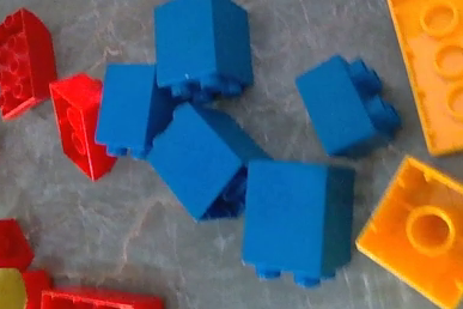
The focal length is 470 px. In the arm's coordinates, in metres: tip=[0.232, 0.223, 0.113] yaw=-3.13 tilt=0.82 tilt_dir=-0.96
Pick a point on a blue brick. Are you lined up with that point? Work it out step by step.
Blue brick: pixel (297, 218)
Going straight down, the gripper lands at: (357, 264)
Gap right in the picture ~ -0.026 m
Gap up in the picture ~ 0.013 m
Picture right, in the arm's axes = (cos(yaw), sin(yaw)) = (cos(-3.13), sin(-3.13)) = (-1.000, -0.012)
Picture up, in the arm's axes = (-sin(yaw), cos(yaw)) = (0.012, -1.000)
Move = gap right * picture right + gap up * picture up = -0.026 * (-1.000, -0.012) + 0.013 * (0.012, -1.000) = (0.026, -0.013) m
Target = tip + move = (0.232, 0.223) + (0.026, -0.013) = (0.258, 0.210) m
Distance to move = sqrt(0.026**2 + (-0.013)**2) = 0.029 m
Lined up (within 0.02 m)? 0.029 >= 0.02, so no
